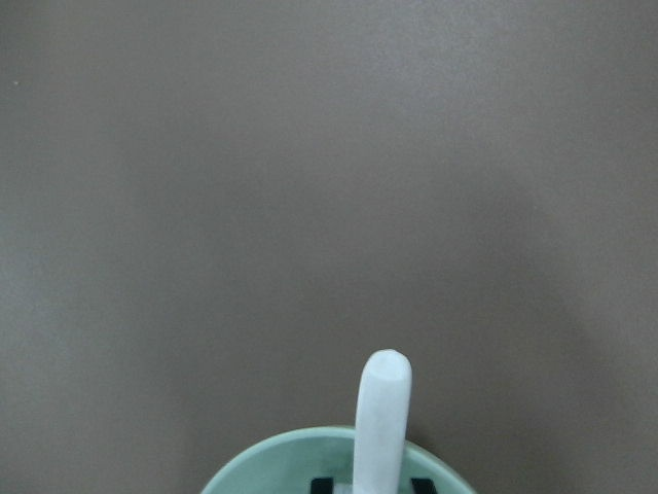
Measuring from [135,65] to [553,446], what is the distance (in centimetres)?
30.0

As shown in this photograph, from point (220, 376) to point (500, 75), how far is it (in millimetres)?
203

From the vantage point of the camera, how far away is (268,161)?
0.253 m

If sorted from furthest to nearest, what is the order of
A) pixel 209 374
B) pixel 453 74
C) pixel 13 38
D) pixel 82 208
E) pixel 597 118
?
pixel 13 38 → pixel 82 208 → pixel 209 374 → pixel 453 74 → pixel 597 118

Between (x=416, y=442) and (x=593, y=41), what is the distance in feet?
0.644

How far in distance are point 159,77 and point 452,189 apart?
0.184m

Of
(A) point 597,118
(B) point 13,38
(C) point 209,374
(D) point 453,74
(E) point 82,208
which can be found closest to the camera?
(A) point 597,118

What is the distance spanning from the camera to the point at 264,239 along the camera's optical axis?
249 mm

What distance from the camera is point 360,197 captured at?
0.236 m

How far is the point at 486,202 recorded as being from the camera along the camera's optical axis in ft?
0.714

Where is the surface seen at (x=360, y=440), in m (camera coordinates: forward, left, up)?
(0.151, -0.010, -0.062)

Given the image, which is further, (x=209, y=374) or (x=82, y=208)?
(x=82, y=208)

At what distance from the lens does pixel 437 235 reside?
22.3cm

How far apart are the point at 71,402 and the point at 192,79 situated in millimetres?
200

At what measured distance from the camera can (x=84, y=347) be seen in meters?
0.276

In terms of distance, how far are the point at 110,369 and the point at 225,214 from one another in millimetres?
111

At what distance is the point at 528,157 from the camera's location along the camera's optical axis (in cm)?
21.4

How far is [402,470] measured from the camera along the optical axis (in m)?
0.165

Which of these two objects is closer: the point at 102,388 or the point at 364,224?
the point at 364,224

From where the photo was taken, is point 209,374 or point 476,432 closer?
point 476,432

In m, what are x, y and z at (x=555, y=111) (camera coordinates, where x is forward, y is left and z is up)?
(0.213, -0.101, 0.060)

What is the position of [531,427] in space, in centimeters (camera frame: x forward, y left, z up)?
(20.2, -8.5, -7.7)

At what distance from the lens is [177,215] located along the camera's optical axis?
267 mm
